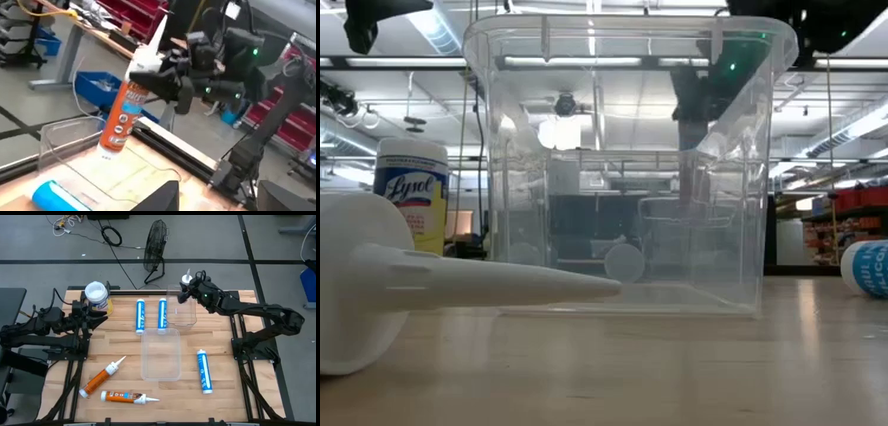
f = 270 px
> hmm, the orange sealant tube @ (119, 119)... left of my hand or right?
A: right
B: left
B
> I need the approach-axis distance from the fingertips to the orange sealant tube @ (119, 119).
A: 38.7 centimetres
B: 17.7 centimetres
A
